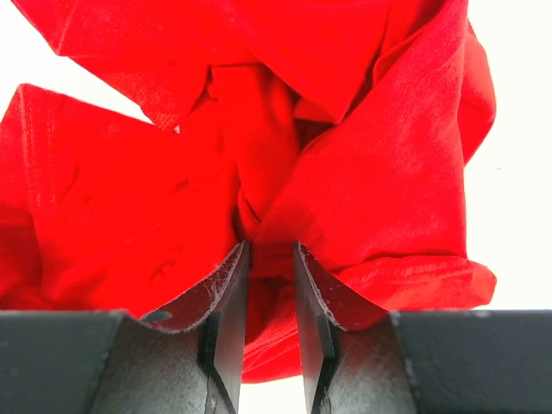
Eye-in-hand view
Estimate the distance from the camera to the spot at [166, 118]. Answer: 15.8 cm
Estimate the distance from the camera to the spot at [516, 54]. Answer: 20.8 cm
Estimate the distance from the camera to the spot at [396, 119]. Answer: 11.9 cm
